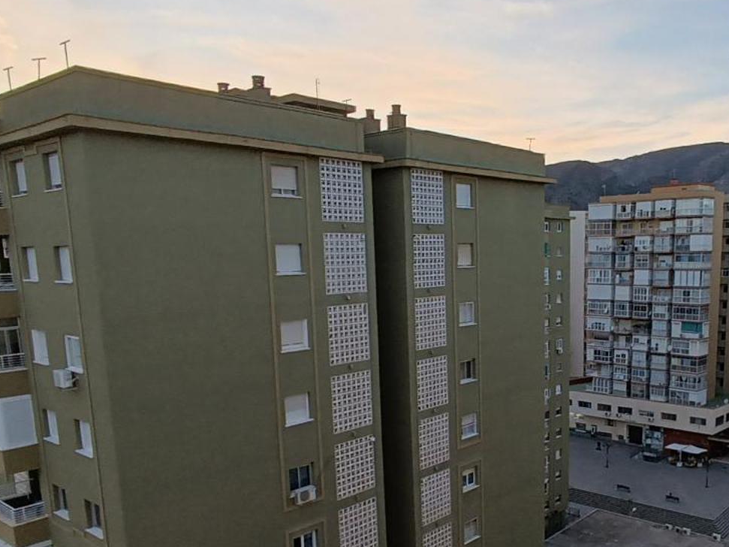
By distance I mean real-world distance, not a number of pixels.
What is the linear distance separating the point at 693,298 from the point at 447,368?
39.1 m

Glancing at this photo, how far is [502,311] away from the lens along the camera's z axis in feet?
56.6

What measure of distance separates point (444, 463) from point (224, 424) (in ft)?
19.3

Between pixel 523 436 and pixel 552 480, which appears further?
pixel 552 480

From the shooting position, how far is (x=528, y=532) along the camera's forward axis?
18.2 m

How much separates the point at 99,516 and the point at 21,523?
7.24 ft

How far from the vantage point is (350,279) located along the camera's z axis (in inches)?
554

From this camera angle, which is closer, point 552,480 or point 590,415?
point 552,480

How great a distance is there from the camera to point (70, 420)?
12.5 metres

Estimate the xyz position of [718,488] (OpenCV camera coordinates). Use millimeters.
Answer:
(24386, 14701, 42540)

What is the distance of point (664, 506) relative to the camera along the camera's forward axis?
40743 millimetres

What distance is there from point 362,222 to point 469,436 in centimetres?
615

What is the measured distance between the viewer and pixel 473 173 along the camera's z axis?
1630cm

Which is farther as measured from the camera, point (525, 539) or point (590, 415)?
point (590, 415)

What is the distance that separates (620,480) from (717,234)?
63.8 feet

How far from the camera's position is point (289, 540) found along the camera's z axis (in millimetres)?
13265

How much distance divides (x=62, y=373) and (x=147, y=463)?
78.5 inches

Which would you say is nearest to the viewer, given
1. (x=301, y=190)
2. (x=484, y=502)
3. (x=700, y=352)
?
(x=301, y=190)

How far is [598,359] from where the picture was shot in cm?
5441

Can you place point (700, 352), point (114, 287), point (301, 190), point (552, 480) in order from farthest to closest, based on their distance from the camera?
point (700, 352) → point (552, 480) → point (301, 190) → point (114, 287)

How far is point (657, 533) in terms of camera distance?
113 ft

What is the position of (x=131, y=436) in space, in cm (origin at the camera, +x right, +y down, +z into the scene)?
(-360, 264, 1153)

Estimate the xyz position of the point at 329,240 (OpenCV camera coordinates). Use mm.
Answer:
(-560, -596, 13828)
